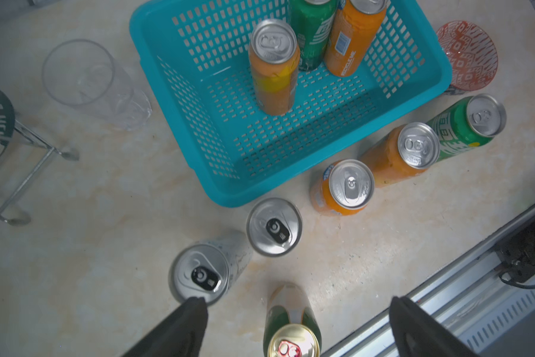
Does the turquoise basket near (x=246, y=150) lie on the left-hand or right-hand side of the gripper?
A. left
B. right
A
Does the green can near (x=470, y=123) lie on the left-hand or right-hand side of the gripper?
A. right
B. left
A
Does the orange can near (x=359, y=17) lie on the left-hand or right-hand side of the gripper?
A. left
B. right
B
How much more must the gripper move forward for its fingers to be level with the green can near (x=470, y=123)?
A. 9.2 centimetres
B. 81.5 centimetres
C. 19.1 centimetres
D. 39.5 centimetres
C
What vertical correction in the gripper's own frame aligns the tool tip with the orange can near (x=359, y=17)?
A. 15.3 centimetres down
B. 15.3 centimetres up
B
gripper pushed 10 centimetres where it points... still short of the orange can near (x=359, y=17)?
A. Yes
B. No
A
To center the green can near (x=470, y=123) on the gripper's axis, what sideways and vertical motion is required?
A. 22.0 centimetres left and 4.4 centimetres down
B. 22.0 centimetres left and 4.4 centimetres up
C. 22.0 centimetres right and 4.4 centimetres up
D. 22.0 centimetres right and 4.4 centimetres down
C
